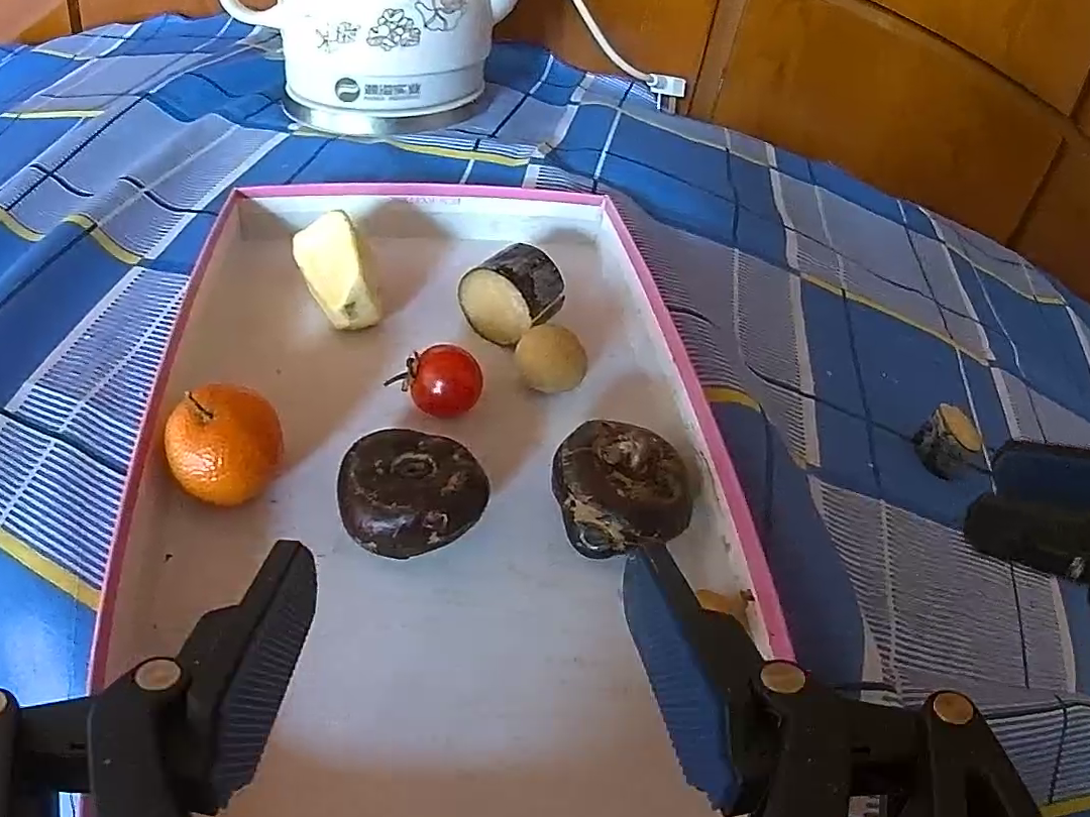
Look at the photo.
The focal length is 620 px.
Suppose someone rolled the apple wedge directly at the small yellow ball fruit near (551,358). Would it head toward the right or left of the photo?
Right.
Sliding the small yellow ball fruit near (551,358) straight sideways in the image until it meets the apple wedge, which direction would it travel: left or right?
Left.
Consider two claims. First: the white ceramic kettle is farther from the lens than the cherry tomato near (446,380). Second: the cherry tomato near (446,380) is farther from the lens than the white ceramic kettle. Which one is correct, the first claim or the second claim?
The first claim.
